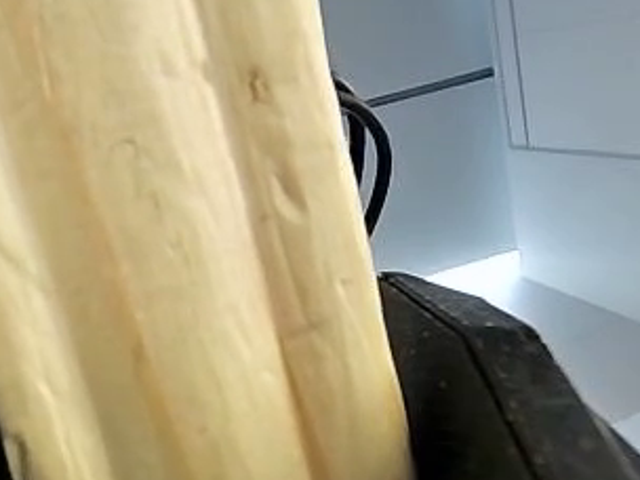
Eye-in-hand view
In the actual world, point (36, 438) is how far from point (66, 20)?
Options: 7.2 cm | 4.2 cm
4.2 cm

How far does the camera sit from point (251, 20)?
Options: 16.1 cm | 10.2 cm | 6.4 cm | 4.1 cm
6.4 cm

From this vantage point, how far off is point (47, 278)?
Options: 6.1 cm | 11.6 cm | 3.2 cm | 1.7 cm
6.1 cm

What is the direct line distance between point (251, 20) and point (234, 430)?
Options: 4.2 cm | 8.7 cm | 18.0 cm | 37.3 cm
4.2 cm

